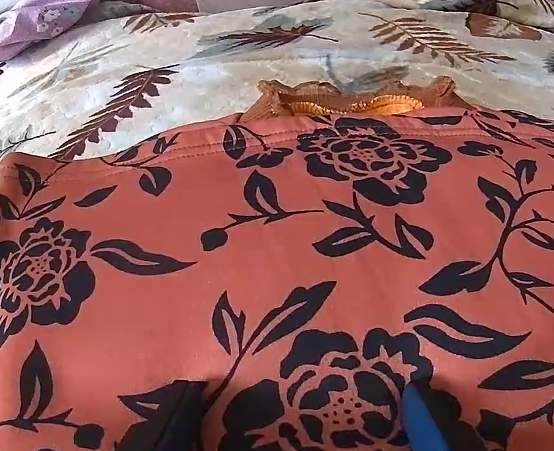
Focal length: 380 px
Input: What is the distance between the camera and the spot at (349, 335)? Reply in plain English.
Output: Looks like 116 millimetres.
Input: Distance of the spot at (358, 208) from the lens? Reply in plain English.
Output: The camera is 157 millimetres from the spot at (358, 208).
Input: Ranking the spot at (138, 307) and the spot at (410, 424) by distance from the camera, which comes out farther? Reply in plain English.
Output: the spot at (138, 307)
